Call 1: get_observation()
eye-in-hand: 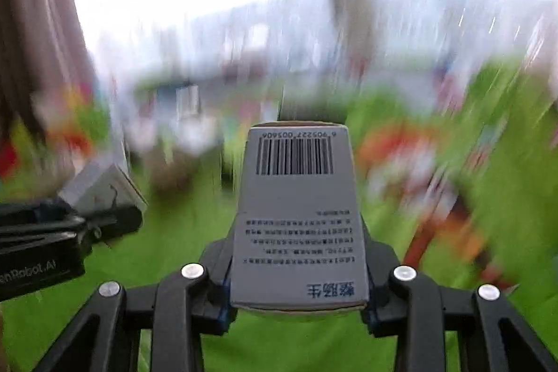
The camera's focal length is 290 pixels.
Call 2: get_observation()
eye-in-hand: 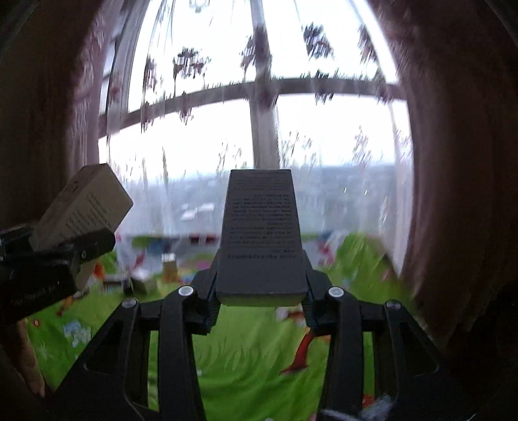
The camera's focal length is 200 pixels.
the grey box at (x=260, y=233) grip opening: 0.040 m
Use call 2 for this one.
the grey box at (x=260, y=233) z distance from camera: 0.099 m
